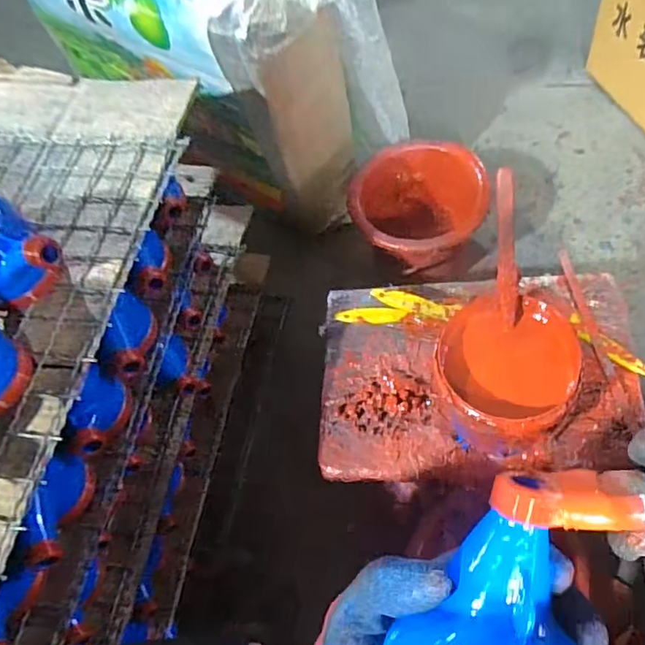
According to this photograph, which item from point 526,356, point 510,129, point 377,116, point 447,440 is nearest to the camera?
point 526,356

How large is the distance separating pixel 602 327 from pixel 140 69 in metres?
0.791

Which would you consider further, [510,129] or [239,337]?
[510,129]

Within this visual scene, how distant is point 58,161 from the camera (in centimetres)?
67.8

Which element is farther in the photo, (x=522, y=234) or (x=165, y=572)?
(x=522, y=234)

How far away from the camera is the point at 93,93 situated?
739 mm

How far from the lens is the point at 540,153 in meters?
1.042

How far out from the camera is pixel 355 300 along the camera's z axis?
2.479ft

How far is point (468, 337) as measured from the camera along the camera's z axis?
544 millimetres

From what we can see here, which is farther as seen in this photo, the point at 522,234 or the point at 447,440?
the point at 522,234

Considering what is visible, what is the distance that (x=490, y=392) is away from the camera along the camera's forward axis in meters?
0.525

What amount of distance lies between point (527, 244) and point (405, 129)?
28.9 cm

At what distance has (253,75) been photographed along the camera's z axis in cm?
75.0

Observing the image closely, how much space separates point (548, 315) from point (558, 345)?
0.105 ft

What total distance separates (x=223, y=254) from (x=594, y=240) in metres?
0.627

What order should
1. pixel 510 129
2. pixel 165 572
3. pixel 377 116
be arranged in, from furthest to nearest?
pixel 510 129 → pixel 377 116 → pixel 165 572

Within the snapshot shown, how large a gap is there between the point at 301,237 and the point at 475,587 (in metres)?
0.830

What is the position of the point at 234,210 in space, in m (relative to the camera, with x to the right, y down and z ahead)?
(-0.115, -0.156, 0.861)

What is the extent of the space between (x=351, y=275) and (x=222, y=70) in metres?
0.366

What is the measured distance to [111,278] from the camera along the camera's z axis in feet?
1.818

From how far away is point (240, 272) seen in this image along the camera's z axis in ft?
2.970

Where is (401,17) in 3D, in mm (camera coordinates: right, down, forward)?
(200, -677, 1306)

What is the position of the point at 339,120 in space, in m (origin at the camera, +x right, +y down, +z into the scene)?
(0.043, -0.320, 0.937)
